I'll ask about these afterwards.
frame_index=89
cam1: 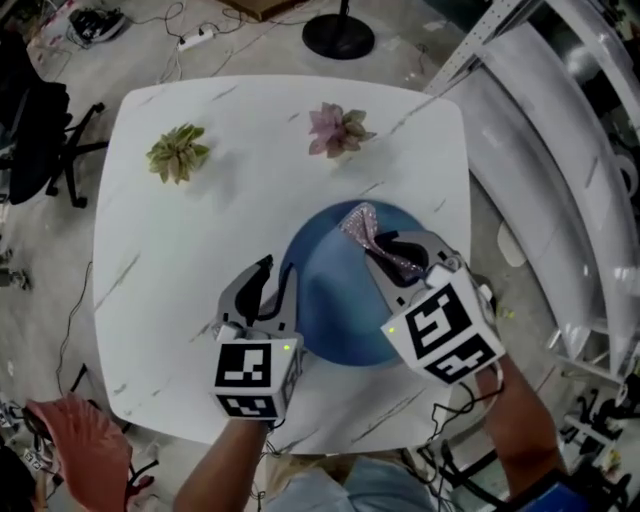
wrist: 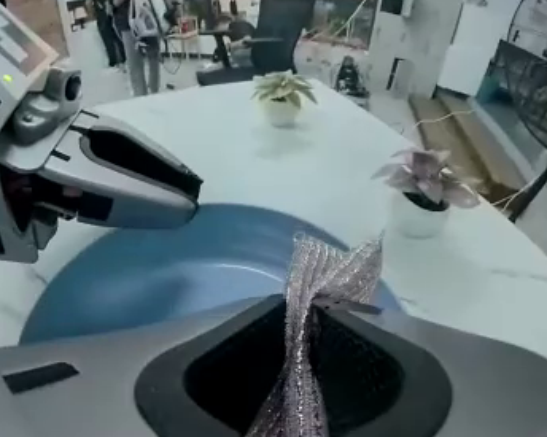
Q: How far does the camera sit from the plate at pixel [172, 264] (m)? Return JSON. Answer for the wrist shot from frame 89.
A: {"value_m": 0.19}
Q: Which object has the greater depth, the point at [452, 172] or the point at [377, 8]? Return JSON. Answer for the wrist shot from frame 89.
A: {"value": "point at [377, 8]"}
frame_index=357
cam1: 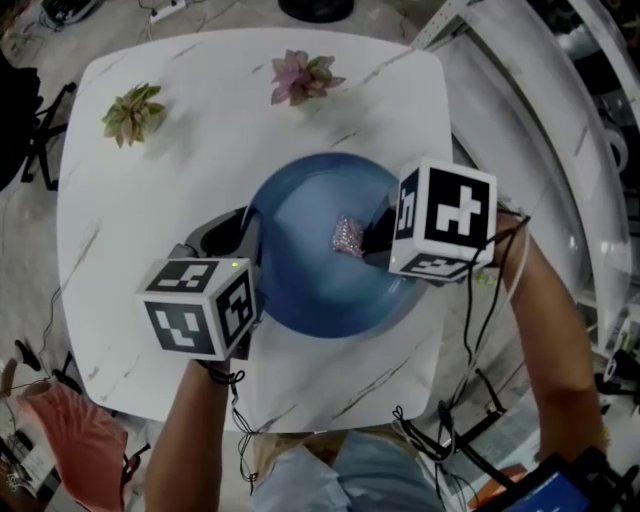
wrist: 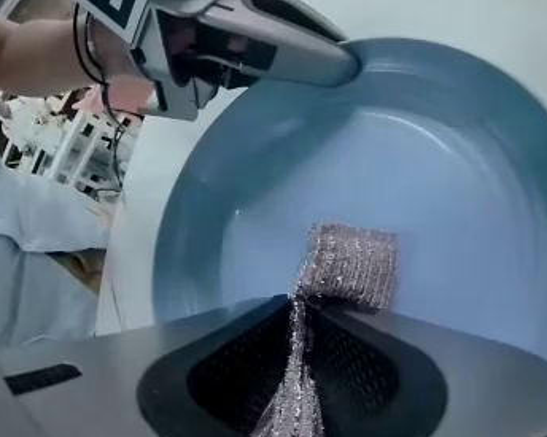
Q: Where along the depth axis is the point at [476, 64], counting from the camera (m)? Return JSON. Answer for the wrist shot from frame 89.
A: {"value_m": 1.77}
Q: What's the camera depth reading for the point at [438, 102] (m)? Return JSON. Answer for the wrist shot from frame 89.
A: {"value_m": 2.16}
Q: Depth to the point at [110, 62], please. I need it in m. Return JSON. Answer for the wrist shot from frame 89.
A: {"value_m": 2.67}
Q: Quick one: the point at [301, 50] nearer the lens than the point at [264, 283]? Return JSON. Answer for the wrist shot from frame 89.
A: {"value": false}
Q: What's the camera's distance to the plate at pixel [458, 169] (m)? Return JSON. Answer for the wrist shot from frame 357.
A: {"value_m": 0.10}
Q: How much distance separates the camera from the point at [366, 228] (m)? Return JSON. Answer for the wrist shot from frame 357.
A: {"value_m": 0.13}
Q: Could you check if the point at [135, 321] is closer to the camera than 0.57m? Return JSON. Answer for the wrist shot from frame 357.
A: {"value": true}
